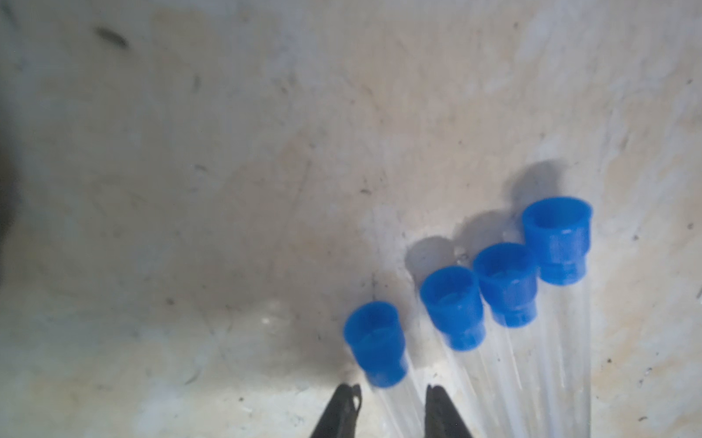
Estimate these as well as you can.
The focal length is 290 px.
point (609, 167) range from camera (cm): 7.5
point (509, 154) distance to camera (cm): 7.1
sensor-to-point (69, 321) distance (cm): 7.8
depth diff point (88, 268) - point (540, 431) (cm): -4.5
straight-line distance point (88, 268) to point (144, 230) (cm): 1.6
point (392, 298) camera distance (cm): 8.5
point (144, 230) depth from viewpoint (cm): 7.1
